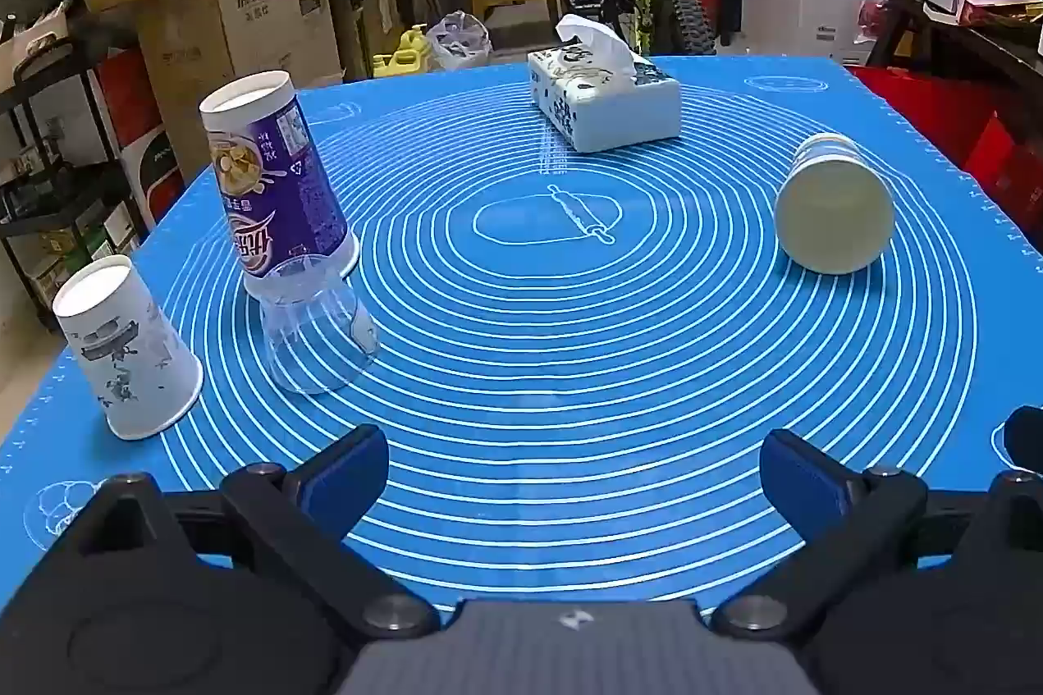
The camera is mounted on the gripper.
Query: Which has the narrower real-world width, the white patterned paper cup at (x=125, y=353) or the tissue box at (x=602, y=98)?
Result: the white patterned paper cup
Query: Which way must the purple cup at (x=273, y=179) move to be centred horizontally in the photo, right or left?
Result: right
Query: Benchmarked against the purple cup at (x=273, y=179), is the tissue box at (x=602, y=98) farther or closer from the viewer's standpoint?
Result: farther
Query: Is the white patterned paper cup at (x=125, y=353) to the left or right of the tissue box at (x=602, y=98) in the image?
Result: left
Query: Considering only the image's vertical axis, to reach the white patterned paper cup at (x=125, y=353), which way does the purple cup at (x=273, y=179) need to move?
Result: down
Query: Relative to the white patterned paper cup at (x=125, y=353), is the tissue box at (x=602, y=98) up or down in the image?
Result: up
